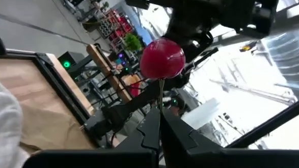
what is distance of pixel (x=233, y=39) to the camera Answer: 262 centimeters.
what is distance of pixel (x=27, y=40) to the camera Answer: 248 centimeters.
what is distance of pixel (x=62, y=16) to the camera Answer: 472 centimeters.
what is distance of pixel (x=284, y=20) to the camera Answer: 131 centimeters.
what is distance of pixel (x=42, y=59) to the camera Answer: 65 centimeters.
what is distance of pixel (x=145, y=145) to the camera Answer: 6 centimeters.
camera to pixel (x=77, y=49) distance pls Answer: 425 centimeters.
